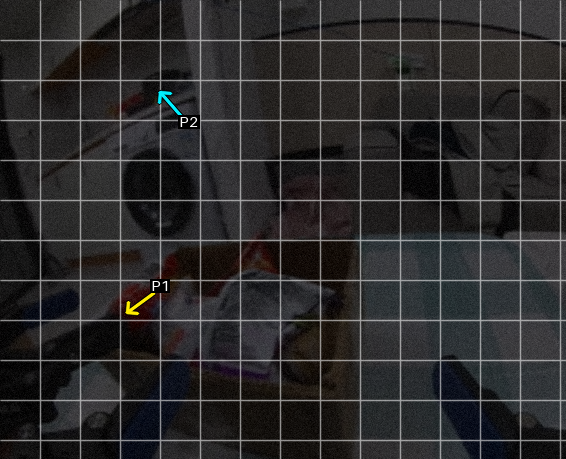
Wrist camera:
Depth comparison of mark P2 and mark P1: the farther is mark P2.
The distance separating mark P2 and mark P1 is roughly 2.4 meters.
